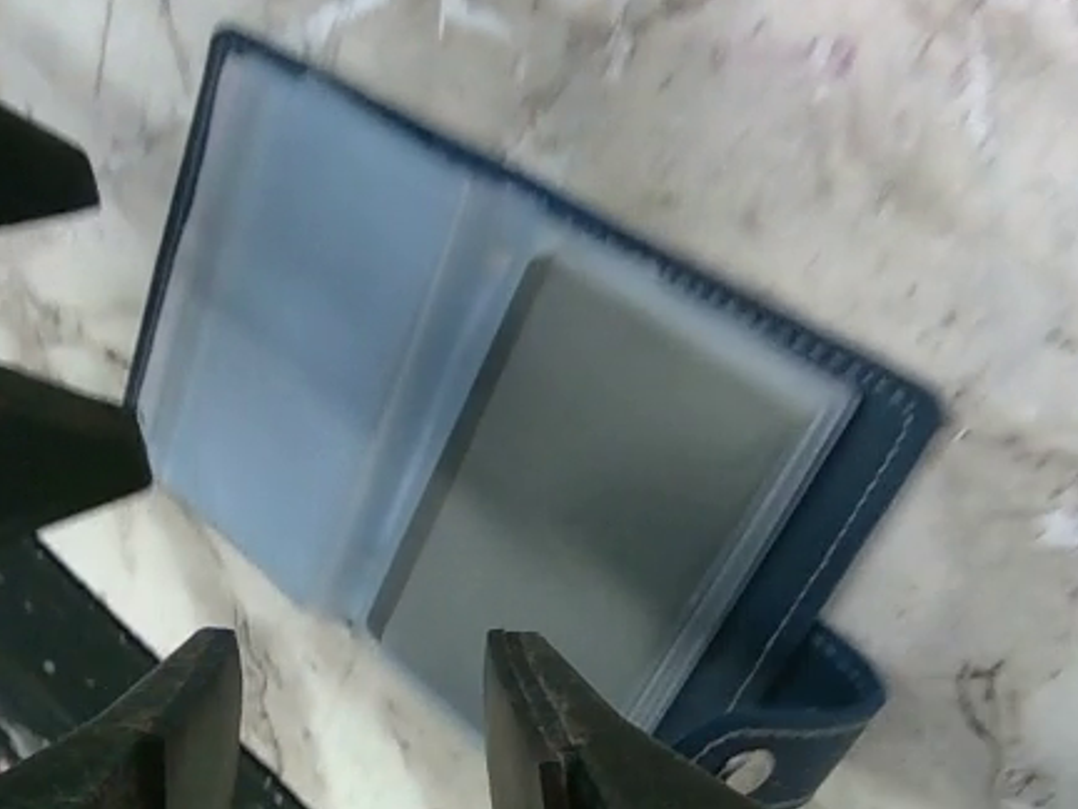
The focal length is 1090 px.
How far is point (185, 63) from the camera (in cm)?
23.5
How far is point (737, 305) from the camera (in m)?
0.170
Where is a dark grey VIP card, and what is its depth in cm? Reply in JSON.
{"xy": [645, 433], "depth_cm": 17.8}
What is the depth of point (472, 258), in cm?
19.0
